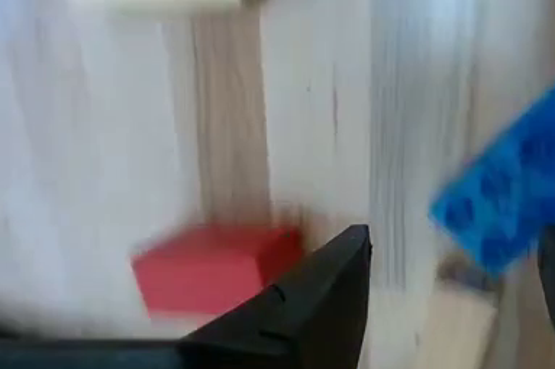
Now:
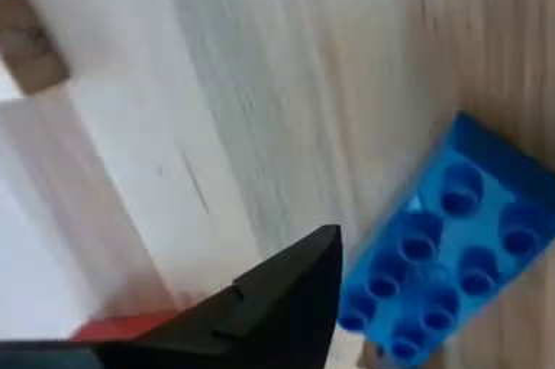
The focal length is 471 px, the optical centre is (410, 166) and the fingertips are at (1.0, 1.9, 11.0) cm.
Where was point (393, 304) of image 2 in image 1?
[491, 212]
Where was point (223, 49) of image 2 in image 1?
out of view
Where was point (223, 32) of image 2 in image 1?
out of view
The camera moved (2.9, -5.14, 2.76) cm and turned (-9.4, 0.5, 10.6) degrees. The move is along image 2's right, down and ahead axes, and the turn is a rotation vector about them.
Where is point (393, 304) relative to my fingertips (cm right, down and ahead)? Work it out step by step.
Match in image 1: (491, 212)
Lens distortion: small
With the camera's turn undone = (491, 212) rotated by (9.4, -0.5, -10.6) degrees = (487, 120)
Shift in y = 120 - 304 = -184 px
Pixels from centre = 120 - 166 = -46 px
Depth = (focal length × move down - pixels from centre × move ahead) / shift = (471 × (-5.14) - (-46) × 2.76) / (-184) = (-2420.94 - (-126.96)) / (-184) = -2293.98 / (-184) = 12.5 cm
Right of the camera = (x - centre x) × depth / focal length = (393 - 410) × 12.5 / 471 = -0.5 cm
Down from the camera = (y - centre y) × depth / focal length = (304 - 166) × 12.5 / 471 = 3.7 cm
Offset = (right, down, depth) - fingertips = (-0.5, 3.7, 12.5) - (1.0, 1.9, 11.0) = (-1.5, 1.8, 1.5) cm
Would closing now pinch that exact spot? no
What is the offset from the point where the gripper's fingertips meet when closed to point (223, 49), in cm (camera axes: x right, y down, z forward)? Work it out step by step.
Match in image 1: out of view, so can't triangulate
Depth ≈ 11.7 cm
Right of the camera = (x - centre x) × depth / focal length = (223 - 410) × 11.7 / 471 = -4.6 cm
Down from the camera = (y - centre y) × depth / focal length = (49 - 166) × 11.7 / 471 = -2.9 cm
Offset = (right, down, depth) - fingertips = (-4.6, -2.9, 11.7) - (1.0, 1.9, 11.0) = (-5.6, -4.8, 0.7) cm
Would closing now pinch that exact spot? no
